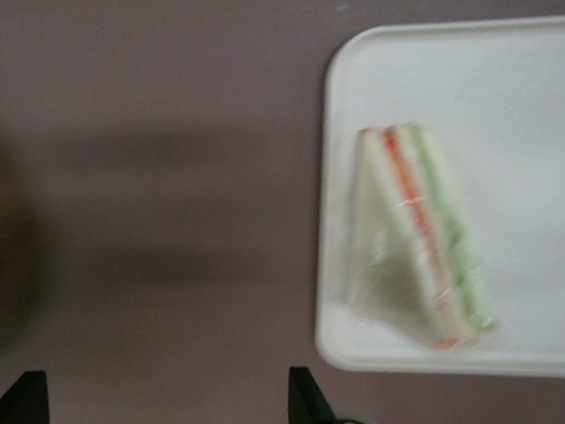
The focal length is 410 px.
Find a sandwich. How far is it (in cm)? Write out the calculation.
Location: (418, 234)
Opposite edges: (349, 255), (464, 221)
Apparent span = sqrt((464 - 349)^2 + (255 - 221)^2) = 120 px
Real span: about 8.8 cm
Depth = focal length * real span / apparent span = 410 * 8.8 / 120 = 30.1 cm
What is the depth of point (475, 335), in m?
0.338
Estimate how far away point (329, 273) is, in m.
0.334
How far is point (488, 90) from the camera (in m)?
0.277
